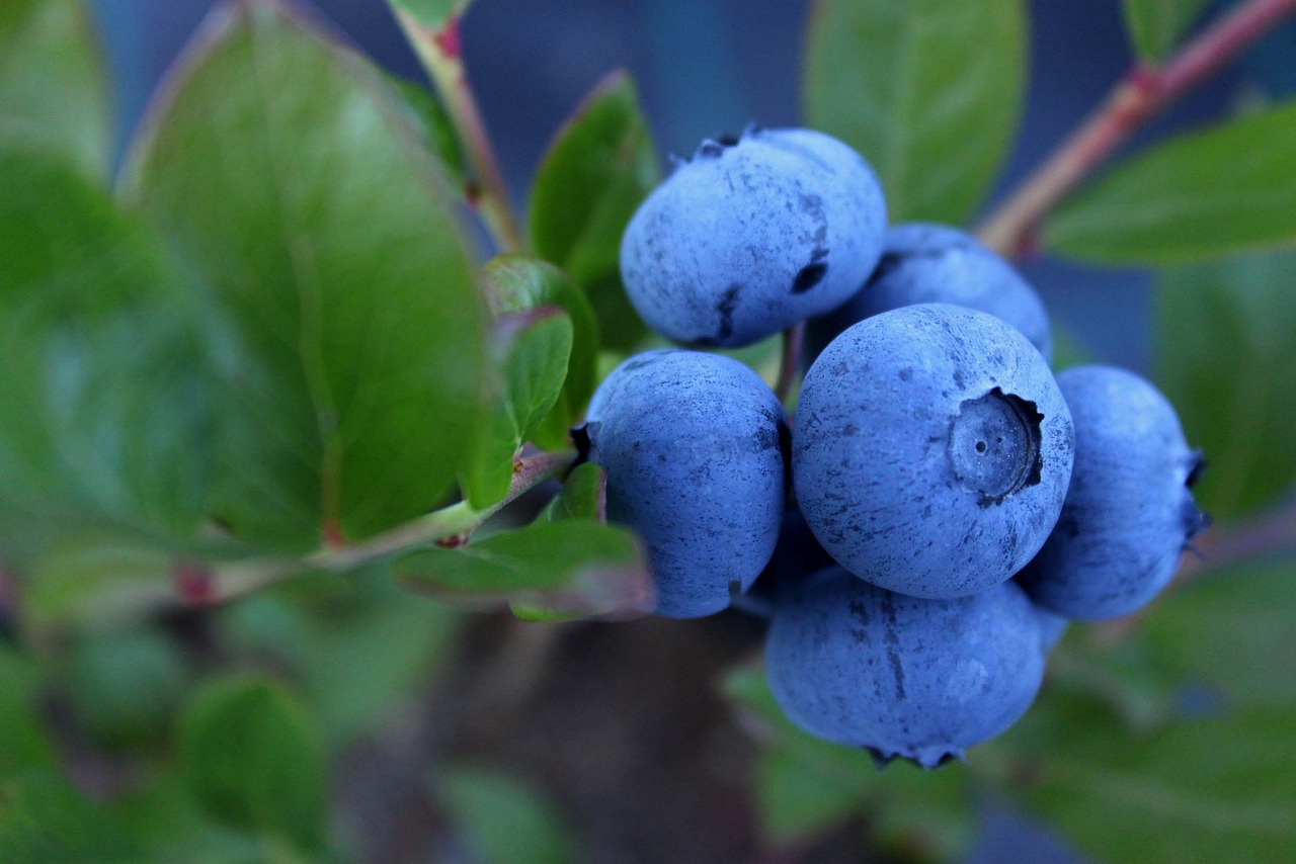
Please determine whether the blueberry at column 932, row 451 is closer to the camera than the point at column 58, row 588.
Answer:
Yep.
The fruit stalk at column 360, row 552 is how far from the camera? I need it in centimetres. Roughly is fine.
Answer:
9 cm.
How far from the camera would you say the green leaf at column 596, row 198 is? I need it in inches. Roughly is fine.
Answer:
4 in.
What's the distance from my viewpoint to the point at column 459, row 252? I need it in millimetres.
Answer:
69 mm.
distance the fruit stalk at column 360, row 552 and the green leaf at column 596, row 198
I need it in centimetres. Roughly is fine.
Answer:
3 cm.
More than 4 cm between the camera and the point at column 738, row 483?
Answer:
Yep.
